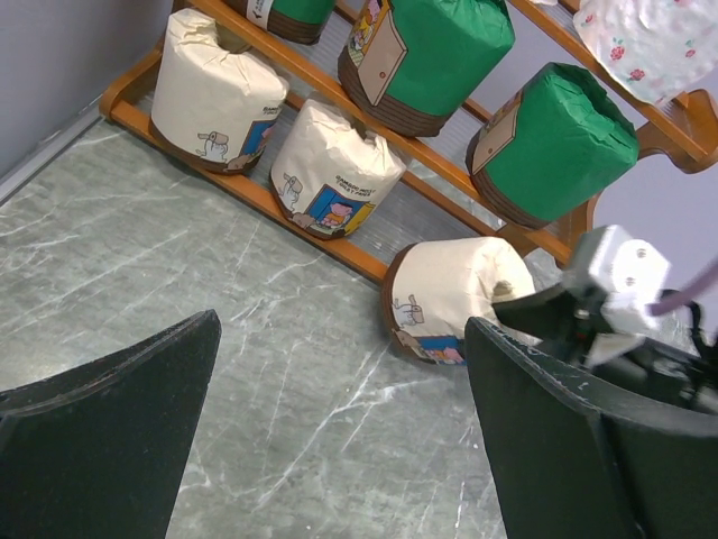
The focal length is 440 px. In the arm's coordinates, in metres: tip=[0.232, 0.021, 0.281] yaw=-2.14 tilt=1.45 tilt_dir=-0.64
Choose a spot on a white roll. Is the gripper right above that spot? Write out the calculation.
White roll: at (220, 98)
Where the gripper would land: (189, 448)
Gap right in the image ≈ -0.051 m (as if seen from straight overhead; perspective puts the point's pixel right of the landing spot)
Gap up in the image ≈ 0.260 m
Image right, in the arm's axes = (cos(yaw), sin(yaw)) = (cos(-2.14), sin(-2.14)) = (-0.539, -0.842)
Image up, in the arm's axes = (-sin(yaw), cos(yaw)) = (0.842, -0.539)
Move = gap right × image right + gap up × image up = -0.051 × (-0.539, -0.842) + 0.260 × (0.842, -0.539) = (0.246, -0.097) m
New position = tip + move = (0.232, 0.021) + (0.246, -0.097) = (0.478, -0.076) m
Length of the move = √(0.246² + (-0.097)²) = 0.264 m
Lined up (within 0.02 m)? 0.264 ≥ 0.02, so no
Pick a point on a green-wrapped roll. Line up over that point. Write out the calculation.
Green-wrapped roll: at (559, 143)
Where the gripper would land: (189, 448)
Gap right in the image ≈ 0.200 m
Gap up in the image ≈ 0.215 m
Image right, in the arm's axes = (cos(yaw), sin(yaw)) = (cos(-2.14), sin(-2.14)) = (-0.539, -0.842)
Image up, in the arm's axes = (-sin(yaw), cos(yaw)) = (0.842, -0.539)
Move = gap right × image right + gap up × image up = 0.200 × (-0.539, -0.842) + 0.215 × (0.842, -0.539) = (0.073, -0.284) m
New position = tip + move = (0.232, 0.021) + (0.073, -0.284) = (0.305, -0.263) m
Length of the move = √(0.073² + (-0.284)²) = 0.293 m
Lined up already (within 0.02 m)? 0.293 ≥ 0.02, so no
